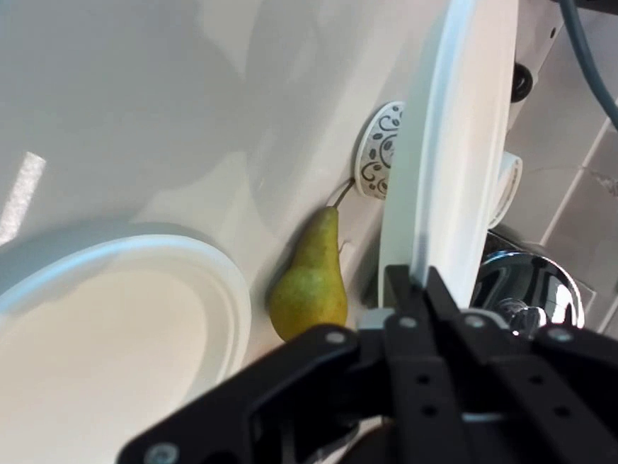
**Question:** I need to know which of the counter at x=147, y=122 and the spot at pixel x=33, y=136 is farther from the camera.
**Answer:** counter at x=147, y=122

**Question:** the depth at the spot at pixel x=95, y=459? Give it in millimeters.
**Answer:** 356

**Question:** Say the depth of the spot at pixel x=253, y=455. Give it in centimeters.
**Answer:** 9

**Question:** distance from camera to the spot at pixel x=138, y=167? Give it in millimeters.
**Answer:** 286

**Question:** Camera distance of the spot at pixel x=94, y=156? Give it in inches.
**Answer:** 10

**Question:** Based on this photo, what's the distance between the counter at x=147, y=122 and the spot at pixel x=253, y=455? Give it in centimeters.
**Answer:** 23

